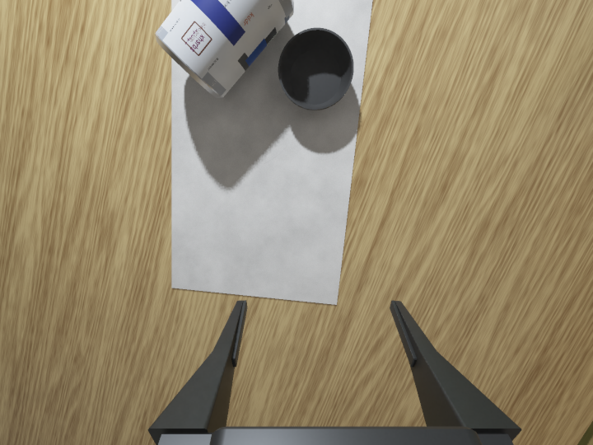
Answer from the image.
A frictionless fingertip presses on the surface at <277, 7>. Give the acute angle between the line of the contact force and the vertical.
Around 63 degrees.
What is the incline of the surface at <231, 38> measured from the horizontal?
Around 42 degrees.
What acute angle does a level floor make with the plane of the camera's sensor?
Around 11 degrees.
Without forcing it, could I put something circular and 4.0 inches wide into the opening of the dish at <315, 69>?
No.
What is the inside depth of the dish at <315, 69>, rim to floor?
Around 1.0 inches.
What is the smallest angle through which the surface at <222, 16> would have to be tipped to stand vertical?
Around 70 degrees.
